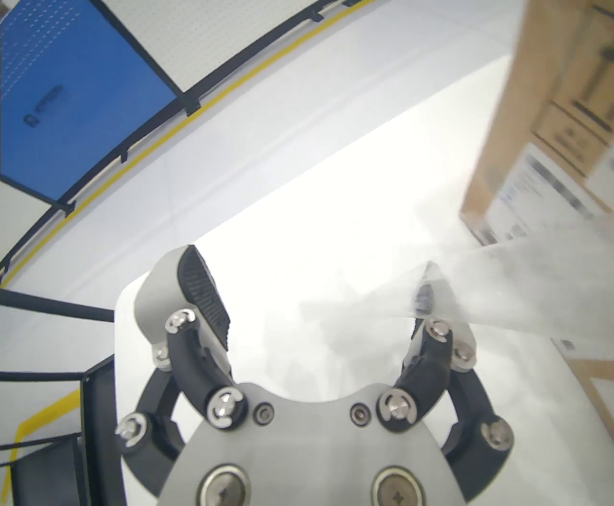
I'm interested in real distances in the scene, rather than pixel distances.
Distance (pixel (395, 76), pixel (360, 381)): 5ft.
Distance (pixel (467, 56), pixel (369, 279)): 5ft.
Distance (pixel (275, 15), pixel (65, 360)): 9ft.
sensor-to-pixel (467, 56) distance: 4ft.
how much farther pixel (65, 360) is than pixel (360, 381): 4ft.
pixel (395, 76) distance to camera: 4ft.
sensor-to-pixel (391, 33) distance: 4ft.
pixel (275, 15) z-depth: 5ft.
